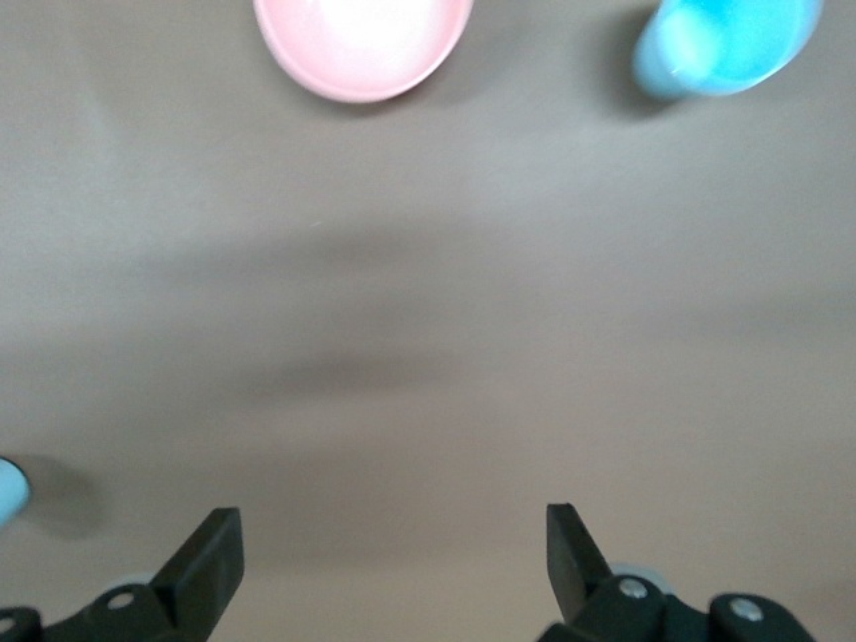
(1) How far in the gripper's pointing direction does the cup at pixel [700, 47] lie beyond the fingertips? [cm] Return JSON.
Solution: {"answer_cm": 21.1}
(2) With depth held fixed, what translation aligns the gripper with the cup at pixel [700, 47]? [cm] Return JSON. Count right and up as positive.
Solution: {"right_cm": 19.6, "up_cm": 22.5}
